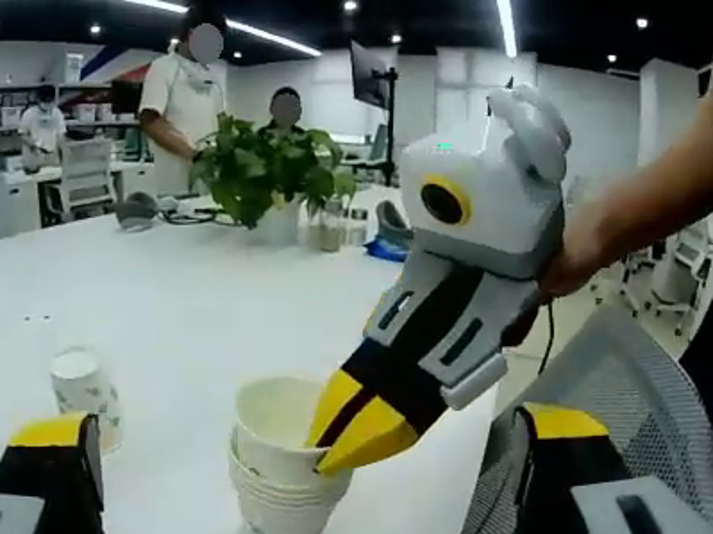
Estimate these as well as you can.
Is the potted plant near (268, 165) in excess of 0.59m from the lens?
Yes
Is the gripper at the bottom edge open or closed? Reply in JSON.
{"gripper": "open"}
how far between the potted plant near (268, 165) and pixel (427, 0)
In metres, please.
Approximately 4.47m
Could you work out the distance between pixel (145, 527) and pixel (336, 206)? In metres, please.
Approximately 0.77m
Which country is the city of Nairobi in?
Kenya
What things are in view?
There are paper cups, a white table, a leafy plant, a handheld gripper, chairs, a screen and several people.
Which one is more in the foreground, pixel (370, 59) or pixel (336, 206)?
Pixel (336, 206)
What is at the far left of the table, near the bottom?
It is an upside-down paper cup with a leafy print.
